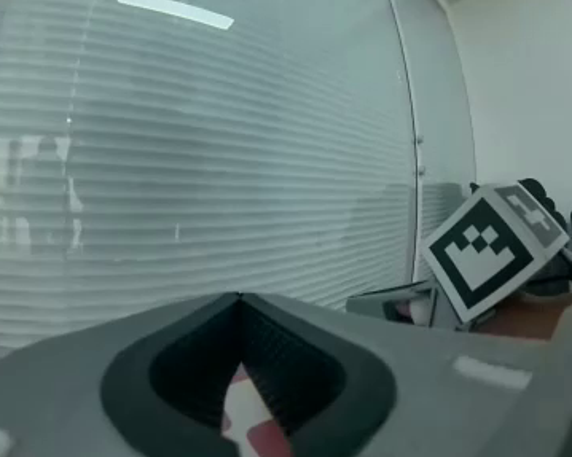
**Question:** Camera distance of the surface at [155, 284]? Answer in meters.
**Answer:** That's 0.309 meters.

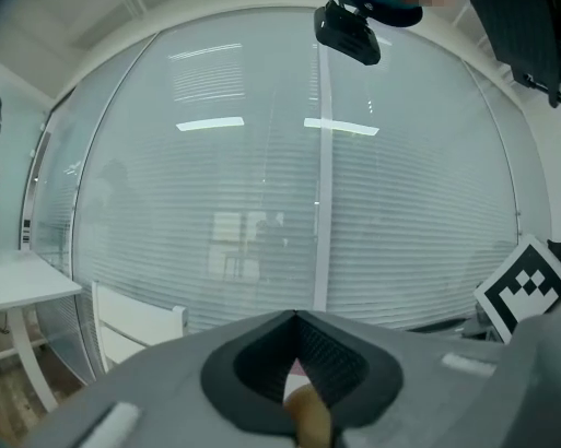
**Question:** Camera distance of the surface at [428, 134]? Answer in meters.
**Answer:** That's 0.418 meters.

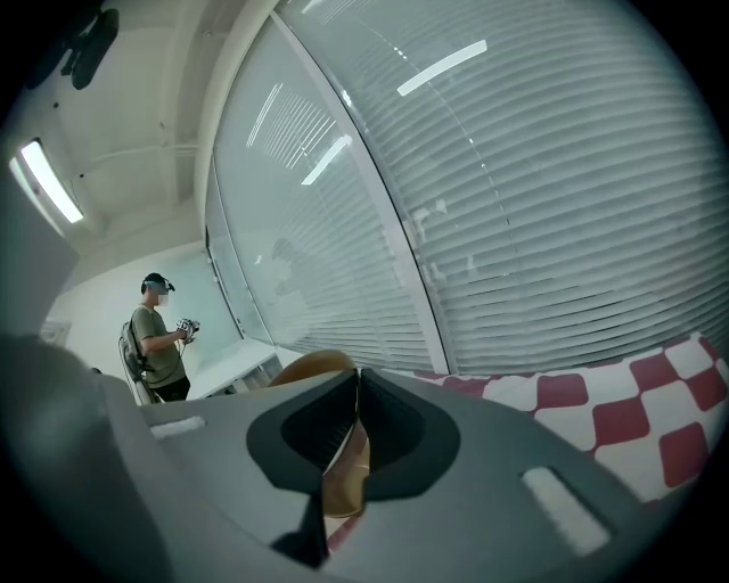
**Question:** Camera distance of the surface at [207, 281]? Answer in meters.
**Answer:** That's 2.156 meters.

